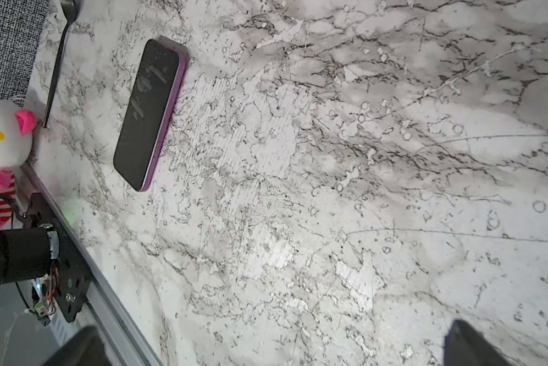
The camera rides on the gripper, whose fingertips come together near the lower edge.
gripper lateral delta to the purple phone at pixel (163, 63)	left: 10.0 cm
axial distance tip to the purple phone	31.2 cm
